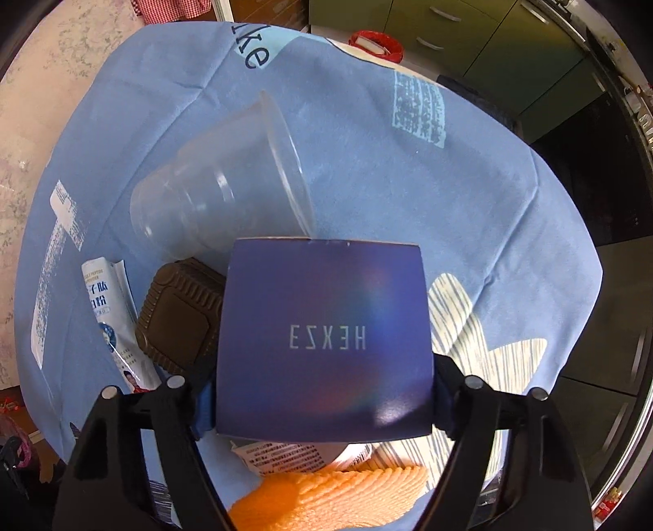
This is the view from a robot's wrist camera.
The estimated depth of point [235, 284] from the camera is 3 inches.
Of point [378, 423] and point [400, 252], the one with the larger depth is point [400, 252].
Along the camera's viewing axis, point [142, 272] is 6 inches out.
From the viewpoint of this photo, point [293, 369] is 3 inches away.
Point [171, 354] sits 4 inches from the camera.
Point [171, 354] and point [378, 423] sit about 4 inches from each other.
